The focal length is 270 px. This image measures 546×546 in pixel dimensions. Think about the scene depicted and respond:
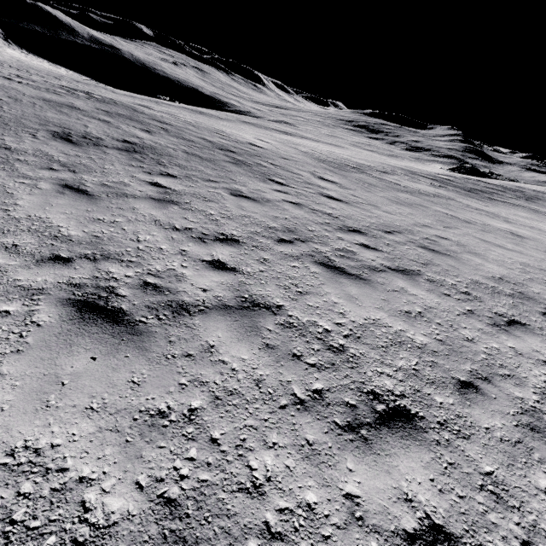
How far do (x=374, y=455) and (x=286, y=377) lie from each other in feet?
3.58

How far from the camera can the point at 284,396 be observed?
113 inches

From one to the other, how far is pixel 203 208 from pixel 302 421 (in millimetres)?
5425

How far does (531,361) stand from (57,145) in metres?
12.0

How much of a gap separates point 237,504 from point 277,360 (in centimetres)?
144

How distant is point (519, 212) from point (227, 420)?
2555 cm

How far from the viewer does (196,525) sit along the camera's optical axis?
73.5 inches

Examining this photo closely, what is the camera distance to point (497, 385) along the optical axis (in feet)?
12.1

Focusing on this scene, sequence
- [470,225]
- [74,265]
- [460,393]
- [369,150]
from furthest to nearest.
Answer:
[369,150] > [470,225] > [74,265] > [460,393]

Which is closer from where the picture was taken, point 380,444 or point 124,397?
point 124,397

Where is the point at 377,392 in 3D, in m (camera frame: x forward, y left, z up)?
(3.17, -1.21, -1.38)

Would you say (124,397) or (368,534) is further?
(124,397)

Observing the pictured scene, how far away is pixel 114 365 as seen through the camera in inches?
107

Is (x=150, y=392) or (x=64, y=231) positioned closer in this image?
(x=150, y=392)

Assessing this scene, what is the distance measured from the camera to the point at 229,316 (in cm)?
371

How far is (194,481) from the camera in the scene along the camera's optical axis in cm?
207

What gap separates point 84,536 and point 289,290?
345cm

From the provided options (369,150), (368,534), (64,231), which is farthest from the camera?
(369,150)

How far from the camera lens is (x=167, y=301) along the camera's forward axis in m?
3.67

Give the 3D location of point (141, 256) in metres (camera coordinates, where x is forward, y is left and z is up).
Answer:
(4.42, 2.13, 0.27)

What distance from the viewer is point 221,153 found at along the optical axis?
1234cm

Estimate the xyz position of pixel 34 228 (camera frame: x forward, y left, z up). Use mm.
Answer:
(4359, 3808, 715)

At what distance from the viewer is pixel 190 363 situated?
2943mm
